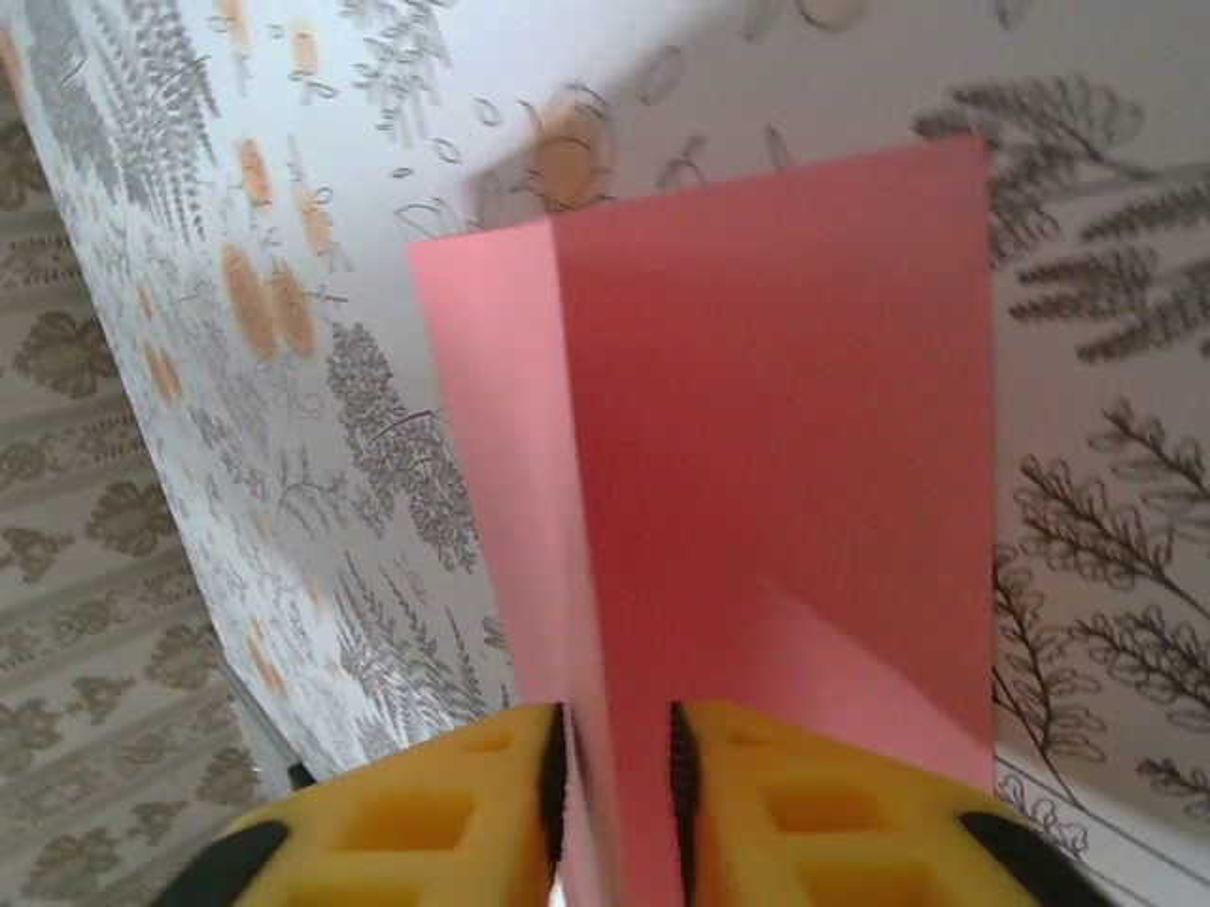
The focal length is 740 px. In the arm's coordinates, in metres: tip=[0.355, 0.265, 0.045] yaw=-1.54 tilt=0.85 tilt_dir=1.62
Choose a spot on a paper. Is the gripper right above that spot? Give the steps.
Paper: at (776, 435)
Where the gripper would land: (620, 734)
Gap right in the picture: about 0.010 m
Gap up in the picture: about 0.042 m
Picture right, in the arm's axes = (cos(yaw), sin(yaw)) = (cos(-1.54), sin(-1.54)) = (0.031, -1.000)
Picture up, in the arm's axes = (-sin(yaw), cos(yaw)) = (1.000, 0.031)
Move = gap right * picture right + gap up * picture up = 0.010 * (0.031, -1.000) + 0.042 * (1.000, 0.031) = (0.042, -0.009) m
New position = tip + move = (0.355, 0.265) + (0.042, -0.009) = (0.397, 0.256) m
Distance to move = sqrt(0.042^2 + (-0.009)^2) = 0.043 m
Lined up (within 0.02 m)? 0.043 >= 0.02, so no
